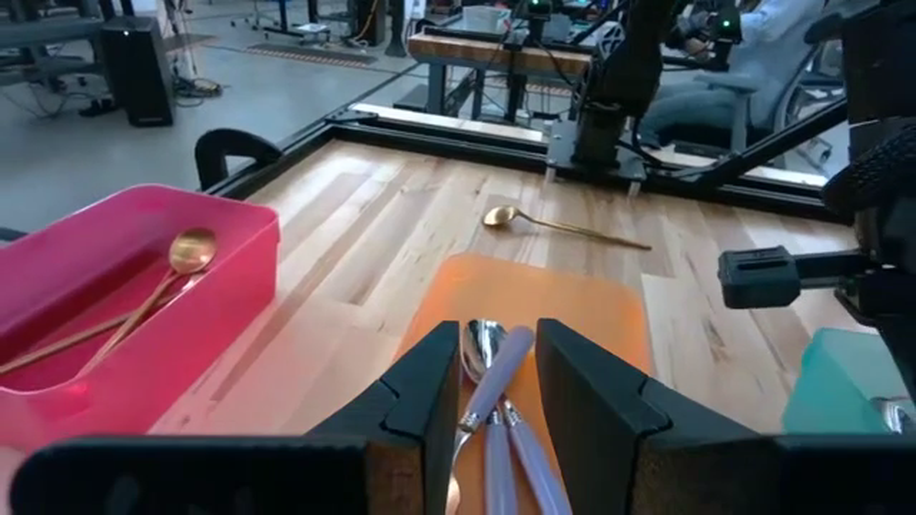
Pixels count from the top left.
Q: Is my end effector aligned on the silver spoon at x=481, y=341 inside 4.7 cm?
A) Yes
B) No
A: B
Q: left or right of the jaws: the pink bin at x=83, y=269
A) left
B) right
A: A
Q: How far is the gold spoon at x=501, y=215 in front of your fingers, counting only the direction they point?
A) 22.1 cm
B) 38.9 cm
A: B
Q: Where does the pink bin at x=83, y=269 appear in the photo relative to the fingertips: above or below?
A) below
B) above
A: B
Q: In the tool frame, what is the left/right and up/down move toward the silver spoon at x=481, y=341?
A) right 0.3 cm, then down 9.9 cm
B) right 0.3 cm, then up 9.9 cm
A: A
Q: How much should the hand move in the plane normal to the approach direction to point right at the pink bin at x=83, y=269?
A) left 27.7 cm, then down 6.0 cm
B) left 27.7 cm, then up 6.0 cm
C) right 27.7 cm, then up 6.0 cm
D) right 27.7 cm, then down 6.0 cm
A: A
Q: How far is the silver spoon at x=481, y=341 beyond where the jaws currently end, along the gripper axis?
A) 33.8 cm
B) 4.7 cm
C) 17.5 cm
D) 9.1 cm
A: C
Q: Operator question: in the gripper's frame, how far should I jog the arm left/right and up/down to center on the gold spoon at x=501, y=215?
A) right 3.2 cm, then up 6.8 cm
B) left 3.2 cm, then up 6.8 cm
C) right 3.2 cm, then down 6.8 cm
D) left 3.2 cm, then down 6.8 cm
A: C
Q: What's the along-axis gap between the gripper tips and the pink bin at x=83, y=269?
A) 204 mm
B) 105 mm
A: A
